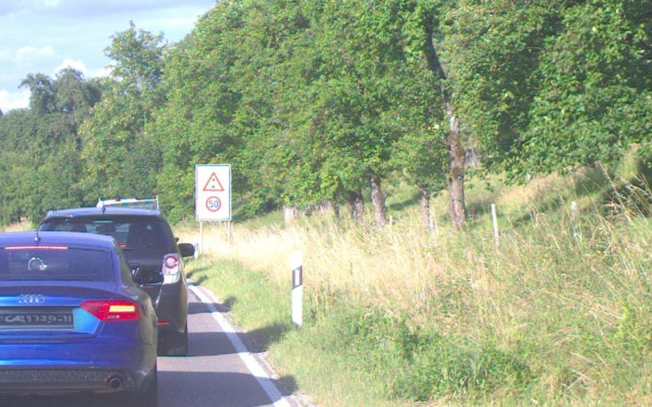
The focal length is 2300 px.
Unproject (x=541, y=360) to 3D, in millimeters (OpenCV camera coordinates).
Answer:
(1762, 1285, 18985)

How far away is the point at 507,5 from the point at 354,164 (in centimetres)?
1823

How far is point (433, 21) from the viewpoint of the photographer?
1651 inches

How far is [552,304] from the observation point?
23.8 meters

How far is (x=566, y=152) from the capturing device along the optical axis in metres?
37.6

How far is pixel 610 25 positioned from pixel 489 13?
214 cm

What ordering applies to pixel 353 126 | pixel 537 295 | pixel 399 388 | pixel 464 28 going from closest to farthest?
pixel 399 388, pixel 537 295, pixel 464 28, pixel 353 126

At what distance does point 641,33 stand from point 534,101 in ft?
10.9

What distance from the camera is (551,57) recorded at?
3839 centimetres

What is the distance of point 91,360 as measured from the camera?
16.3m

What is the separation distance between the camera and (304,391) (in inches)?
793

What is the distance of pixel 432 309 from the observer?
25.6 metres

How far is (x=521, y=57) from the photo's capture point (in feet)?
126

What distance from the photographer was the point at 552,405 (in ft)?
54.9

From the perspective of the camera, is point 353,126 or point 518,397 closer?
point 518,397

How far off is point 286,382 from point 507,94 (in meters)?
18.0

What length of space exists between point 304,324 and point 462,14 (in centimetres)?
1388

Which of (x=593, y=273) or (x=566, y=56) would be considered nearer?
(x=593, y=273)

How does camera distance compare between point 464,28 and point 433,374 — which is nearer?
point 433,374

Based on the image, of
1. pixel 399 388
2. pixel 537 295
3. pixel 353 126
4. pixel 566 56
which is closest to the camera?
pixel 399 388

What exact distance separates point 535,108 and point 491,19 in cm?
164

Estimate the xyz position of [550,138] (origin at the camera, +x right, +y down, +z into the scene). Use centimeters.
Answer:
(368, -107, 3820)

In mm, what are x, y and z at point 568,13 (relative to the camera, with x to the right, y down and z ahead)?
(3938, -3083, 37844)
